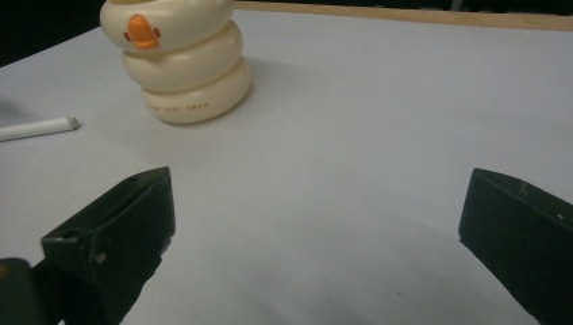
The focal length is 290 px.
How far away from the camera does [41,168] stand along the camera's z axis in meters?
0.25

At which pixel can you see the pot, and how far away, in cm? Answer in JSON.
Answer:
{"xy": [177, 57], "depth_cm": 21.6}

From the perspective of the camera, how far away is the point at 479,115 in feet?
0.71

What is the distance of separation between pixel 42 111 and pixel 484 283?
42.4 centimetres

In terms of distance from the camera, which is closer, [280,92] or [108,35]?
[108,35]

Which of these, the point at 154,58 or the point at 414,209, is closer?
the point at 414,209

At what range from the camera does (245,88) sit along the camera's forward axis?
0.27 m

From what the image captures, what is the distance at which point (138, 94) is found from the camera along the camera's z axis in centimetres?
32.2

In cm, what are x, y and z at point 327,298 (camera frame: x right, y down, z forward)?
(2.0, 6.5, 14.0)

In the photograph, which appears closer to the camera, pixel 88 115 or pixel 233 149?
pixel 233 149

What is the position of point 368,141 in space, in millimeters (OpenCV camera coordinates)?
(60, -15, 215)

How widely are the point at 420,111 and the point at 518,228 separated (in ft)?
0.59

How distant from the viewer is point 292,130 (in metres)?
0.24

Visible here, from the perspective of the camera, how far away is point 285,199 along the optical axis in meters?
0.19

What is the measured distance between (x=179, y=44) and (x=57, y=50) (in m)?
0.41

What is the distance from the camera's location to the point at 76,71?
398 millimetres

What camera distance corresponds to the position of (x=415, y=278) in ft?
0.46
